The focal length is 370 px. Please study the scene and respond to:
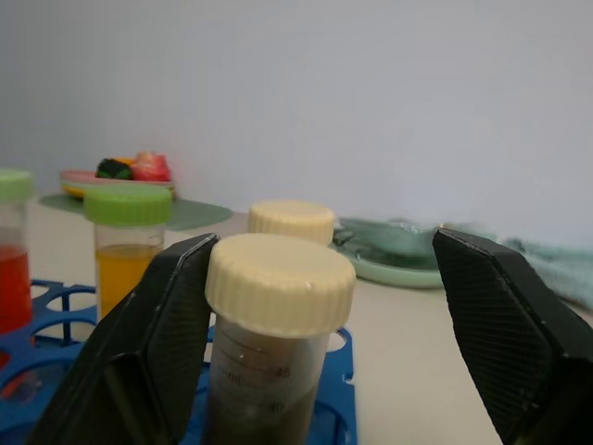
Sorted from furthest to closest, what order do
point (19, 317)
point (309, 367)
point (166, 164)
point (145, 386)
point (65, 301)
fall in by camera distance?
point (166, 164) > point (65, 301) > point (19, 317) > point (309, 367) > point (145, 386)

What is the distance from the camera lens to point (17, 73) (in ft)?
2.720

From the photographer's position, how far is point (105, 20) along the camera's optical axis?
2.466 ft

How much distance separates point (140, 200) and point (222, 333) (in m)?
0.085

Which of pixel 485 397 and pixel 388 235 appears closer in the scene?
pixel 485 397

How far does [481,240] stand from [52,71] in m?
0.977

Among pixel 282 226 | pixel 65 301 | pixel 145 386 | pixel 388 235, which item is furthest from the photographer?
pixel 388 235

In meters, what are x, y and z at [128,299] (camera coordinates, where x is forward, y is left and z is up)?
(0.065, 0.029, -0.014)

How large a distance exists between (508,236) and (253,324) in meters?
0.544

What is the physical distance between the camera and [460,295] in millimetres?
85

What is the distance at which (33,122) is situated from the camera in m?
0.839

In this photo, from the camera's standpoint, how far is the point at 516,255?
0.074 meters

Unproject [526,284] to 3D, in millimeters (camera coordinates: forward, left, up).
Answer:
(66, -43, -12)

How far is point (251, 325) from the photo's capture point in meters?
0.072

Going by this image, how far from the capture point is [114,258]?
145 mm

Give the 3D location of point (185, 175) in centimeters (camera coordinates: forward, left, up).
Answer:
(72.5, 21.3, 8.8)

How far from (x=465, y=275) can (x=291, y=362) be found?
0.142ft

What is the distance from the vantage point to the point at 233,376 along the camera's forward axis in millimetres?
79

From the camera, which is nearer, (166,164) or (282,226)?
(282,226)

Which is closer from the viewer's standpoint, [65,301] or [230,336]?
[230,336]

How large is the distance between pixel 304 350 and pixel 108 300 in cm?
10.6

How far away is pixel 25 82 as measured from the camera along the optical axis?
826 millimetres

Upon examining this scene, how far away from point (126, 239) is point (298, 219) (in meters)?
0.070
